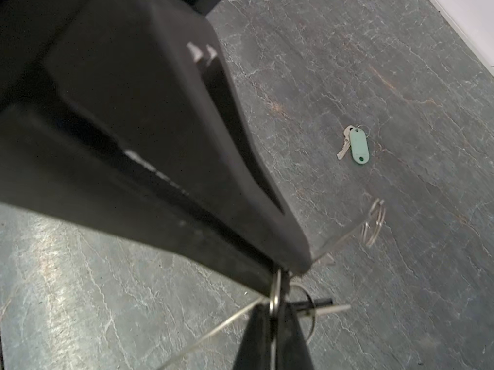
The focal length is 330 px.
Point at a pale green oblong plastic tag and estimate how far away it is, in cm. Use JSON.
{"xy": [357, 137], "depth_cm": 44.2}
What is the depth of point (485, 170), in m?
0.448
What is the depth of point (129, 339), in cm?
31.0
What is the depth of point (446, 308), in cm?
36.2
